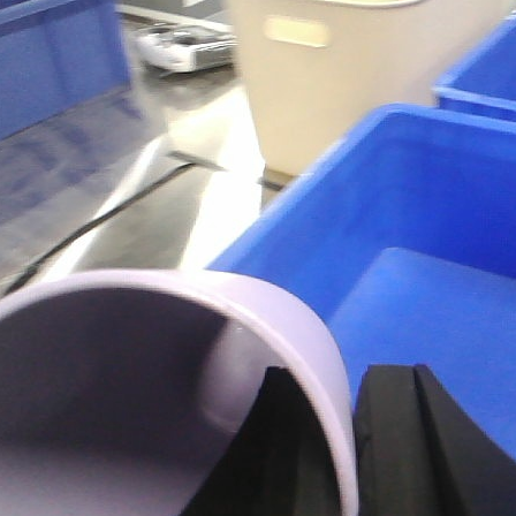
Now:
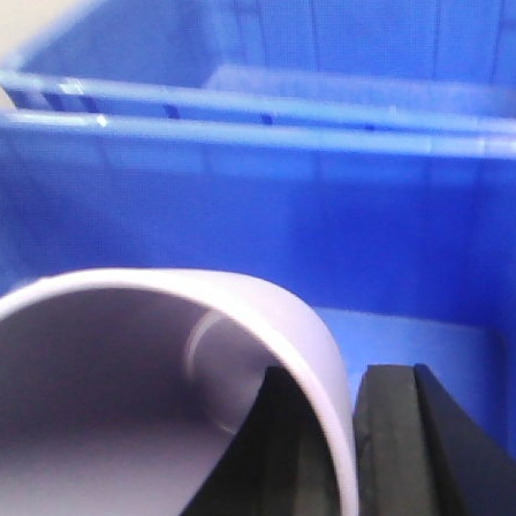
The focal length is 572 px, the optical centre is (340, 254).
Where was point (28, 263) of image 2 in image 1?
[399, 233]
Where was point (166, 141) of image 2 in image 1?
out of view
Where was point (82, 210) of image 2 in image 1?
[477, 196]
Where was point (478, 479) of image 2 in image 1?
on the gripper
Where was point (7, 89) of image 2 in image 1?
[439, 99]
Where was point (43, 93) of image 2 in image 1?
[468, 106]
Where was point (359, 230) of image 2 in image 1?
out of view
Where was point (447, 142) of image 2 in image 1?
out of view
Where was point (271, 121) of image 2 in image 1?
out of view
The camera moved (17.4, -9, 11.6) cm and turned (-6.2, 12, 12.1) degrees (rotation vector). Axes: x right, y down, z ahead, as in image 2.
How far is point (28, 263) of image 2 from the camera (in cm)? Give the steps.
Same point in image 1: (399, 233)
Lens distortion: small
Without the rotation = (399, 233) rotated by (6.2, -12, -12.1) degrees = (267, 171)
Parallax in x = 267 - 28 = 239 px
Pixels from centre = 267 - 340 = -73 px
Depth = (focal length · move right - pixels from centre · move ahead) / parallax = (572 · 17.4 - (-73) · 11.6) / 239 = (9952.8 - (-846.8)) / 239 = 10799.6 / 239 = 45.2 cm
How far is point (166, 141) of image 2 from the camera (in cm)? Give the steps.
Same point in image 1: out of view, so can't triangulate
Estimated depth ≈ 34.2 cm
